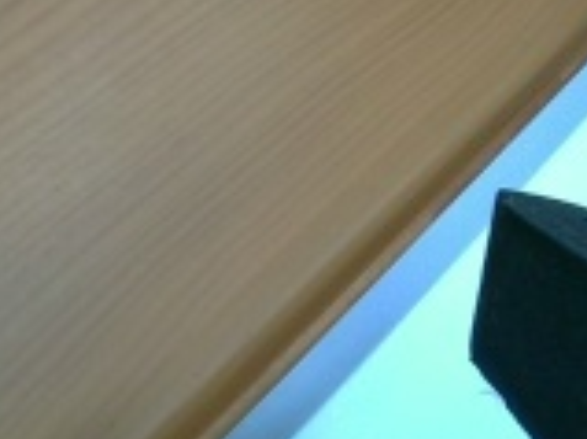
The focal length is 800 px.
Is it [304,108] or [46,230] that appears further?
[304,108]

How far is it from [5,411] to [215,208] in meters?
0.057

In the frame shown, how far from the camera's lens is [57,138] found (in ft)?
0.524

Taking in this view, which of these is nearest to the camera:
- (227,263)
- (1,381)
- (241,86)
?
(1,381)

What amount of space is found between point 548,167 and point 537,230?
0.099 metres

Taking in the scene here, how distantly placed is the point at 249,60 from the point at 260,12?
0.048 ft

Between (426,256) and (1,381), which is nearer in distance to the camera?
(1,381)

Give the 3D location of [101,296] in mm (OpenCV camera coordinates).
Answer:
(-36, 15, 146)

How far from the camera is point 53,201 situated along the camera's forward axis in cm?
15.3

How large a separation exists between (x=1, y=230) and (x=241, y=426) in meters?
0.057

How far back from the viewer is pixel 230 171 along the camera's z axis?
0.166m

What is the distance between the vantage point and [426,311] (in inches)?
6.46

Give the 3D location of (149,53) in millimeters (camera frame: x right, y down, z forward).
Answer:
(-32, -37, 175)

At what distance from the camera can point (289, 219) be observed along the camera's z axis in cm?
16.4

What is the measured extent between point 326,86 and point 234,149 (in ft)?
0.091

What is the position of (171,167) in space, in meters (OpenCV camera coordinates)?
(-0.025, -0.011, 0.163)

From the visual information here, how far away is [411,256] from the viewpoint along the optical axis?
0.555 feet

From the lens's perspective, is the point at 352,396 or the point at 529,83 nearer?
the point at 352,396

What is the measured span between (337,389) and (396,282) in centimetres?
2.6

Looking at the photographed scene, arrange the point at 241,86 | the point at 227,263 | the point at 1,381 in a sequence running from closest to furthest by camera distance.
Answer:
the point at 1,381 → the point at 227,263 → the point at 241,86

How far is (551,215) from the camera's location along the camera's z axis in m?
0.097

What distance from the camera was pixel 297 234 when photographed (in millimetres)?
163

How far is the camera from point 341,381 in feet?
0.501
